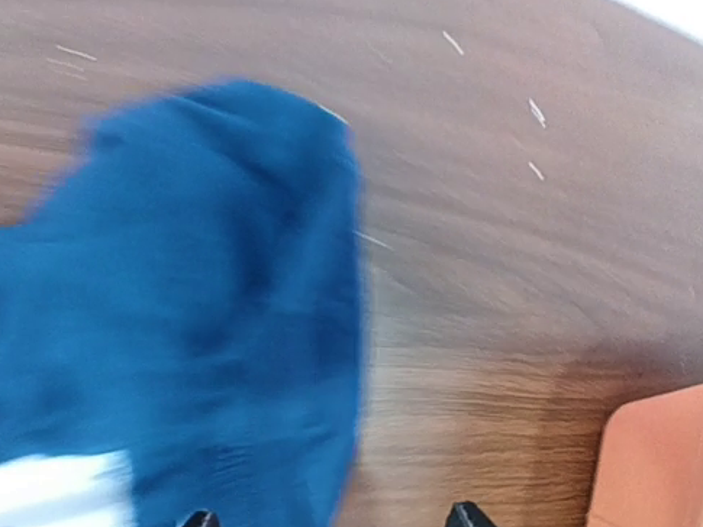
- Check whether the distance from the camera to point <648, 352> is below 300 mm. Yes or no?
- yes
- Which is farther away in this picture, point <451, 417> or point <10, 283>? Reply in plain English.
- Farther: point <451, 417>
- Looking at this photo, what's the depth of point <287, 322>? No need to be exact. Reply in plain English.
- It's about 188 mm away.
- Tell me the distance from the viewpoint to point <648, 284>. No need to be exact. Reply in plain English.
- It's roughly 242 mm from the lens.
- Guess how far point <136, 55> is from the lens. No need to be exact. Reply in plain English.
- Its depth is about 219 mm.
